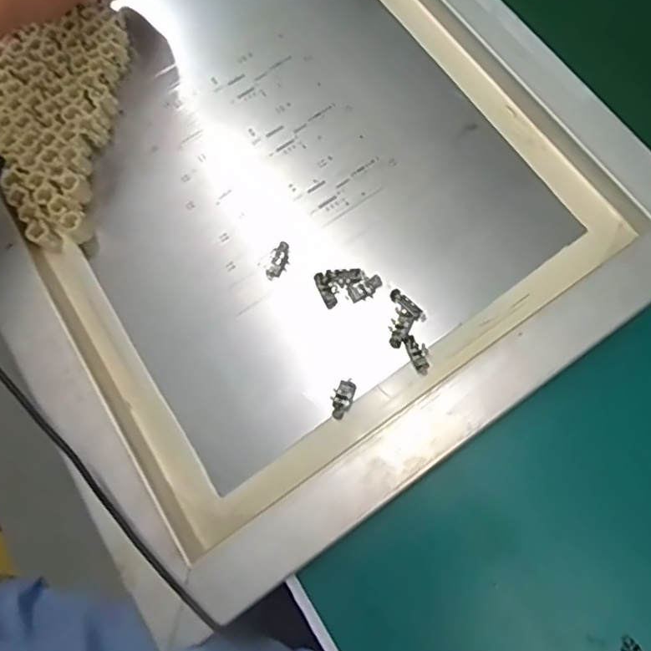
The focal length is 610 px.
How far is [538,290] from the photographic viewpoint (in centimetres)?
39.2

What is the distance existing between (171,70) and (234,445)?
294 millimetres

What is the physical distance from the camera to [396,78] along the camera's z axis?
0.447 m

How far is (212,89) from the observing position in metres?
0.474

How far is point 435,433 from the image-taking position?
0.358m

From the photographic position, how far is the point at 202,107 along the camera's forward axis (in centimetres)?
46.9

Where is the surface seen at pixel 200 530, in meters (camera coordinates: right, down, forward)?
(-0.071, 0.119, 0.384)

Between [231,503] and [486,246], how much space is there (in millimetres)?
234

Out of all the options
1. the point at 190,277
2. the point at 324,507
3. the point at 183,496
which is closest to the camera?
the point at 324,507

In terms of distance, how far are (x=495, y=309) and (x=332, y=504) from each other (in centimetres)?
15.9

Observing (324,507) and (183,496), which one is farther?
(183,496)

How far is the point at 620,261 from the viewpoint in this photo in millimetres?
365

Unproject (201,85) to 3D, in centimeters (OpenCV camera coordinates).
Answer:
(-9.5, -18.6, 47.4)

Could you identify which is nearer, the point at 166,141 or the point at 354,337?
the point at 354,337

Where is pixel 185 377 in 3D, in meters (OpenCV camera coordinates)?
(-0.091, 0.033, 0.424)

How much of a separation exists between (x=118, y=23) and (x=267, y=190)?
0.615 feet

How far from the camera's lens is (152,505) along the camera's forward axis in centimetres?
37.3

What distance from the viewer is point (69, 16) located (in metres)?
0.478

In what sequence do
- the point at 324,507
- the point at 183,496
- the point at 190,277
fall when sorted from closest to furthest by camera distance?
the point at 324,507 < the point at 183,496 < the point at 190,277

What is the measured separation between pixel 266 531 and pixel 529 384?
0.562 ft

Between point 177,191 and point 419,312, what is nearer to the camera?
point 419,312

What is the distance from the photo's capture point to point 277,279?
0.426m

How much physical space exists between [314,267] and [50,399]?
0.181 m
